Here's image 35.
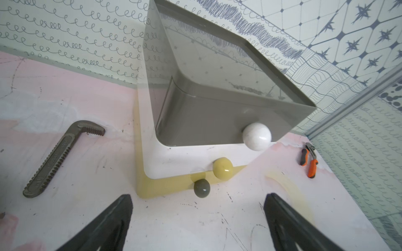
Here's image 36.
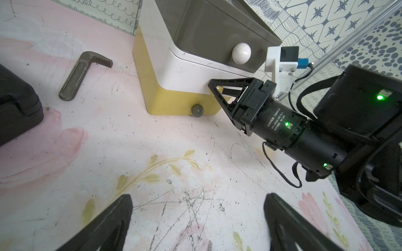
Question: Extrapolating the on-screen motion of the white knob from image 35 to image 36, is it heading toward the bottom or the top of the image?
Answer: the top

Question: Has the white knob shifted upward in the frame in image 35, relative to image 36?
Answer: no

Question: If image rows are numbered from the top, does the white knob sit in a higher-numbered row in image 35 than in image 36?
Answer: yes

